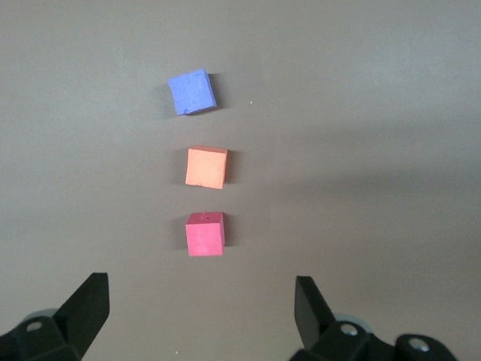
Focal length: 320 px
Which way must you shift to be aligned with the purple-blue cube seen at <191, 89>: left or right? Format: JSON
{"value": "left"}
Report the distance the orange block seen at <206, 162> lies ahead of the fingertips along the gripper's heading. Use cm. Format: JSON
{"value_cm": 36.3}
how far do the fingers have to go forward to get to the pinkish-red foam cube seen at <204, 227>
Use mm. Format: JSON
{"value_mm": 374}
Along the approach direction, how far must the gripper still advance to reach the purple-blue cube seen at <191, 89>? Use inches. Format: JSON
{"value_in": 13.8}
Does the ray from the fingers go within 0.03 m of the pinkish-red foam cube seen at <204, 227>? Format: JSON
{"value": false}
